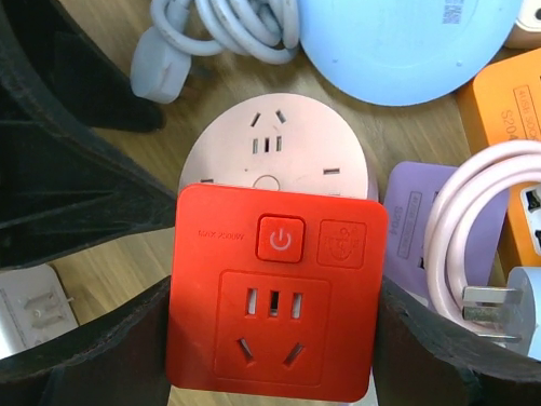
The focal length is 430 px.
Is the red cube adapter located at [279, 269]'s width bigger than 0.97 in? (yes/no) Yes.
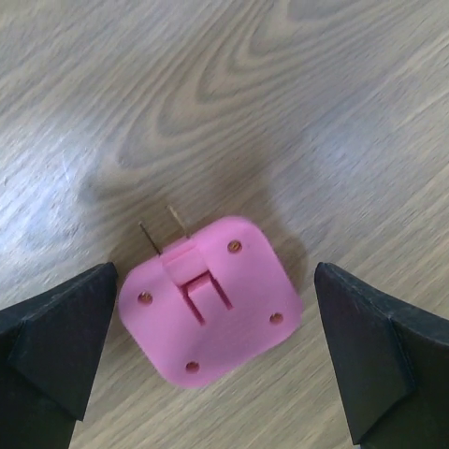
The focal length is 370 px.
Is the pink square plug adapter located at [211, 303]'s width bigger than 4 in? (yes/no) No.
